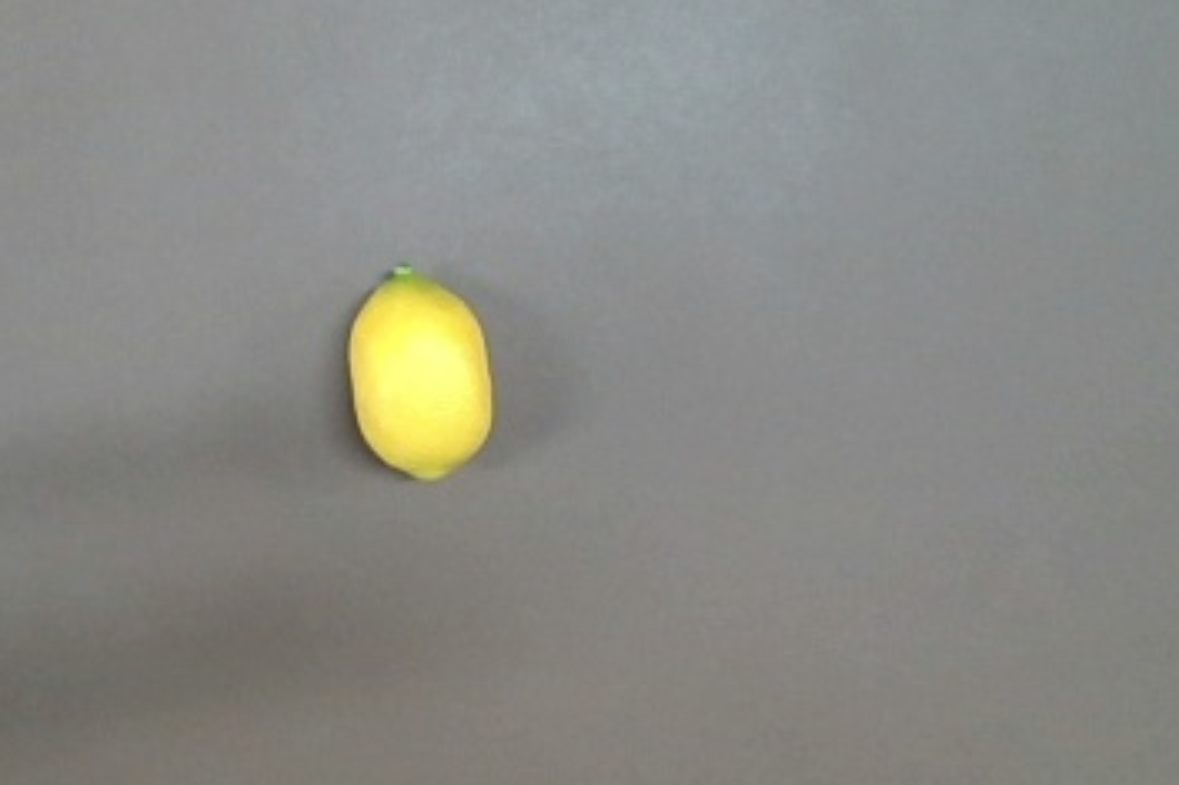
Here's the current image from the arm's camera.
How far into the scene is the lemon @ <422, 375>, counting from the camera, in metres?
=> 0.544 m
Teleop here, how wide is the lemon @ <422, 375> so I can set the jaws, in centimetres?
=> 5.9 cm
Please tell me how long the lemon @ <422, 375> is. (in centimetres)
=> 8.9 cm
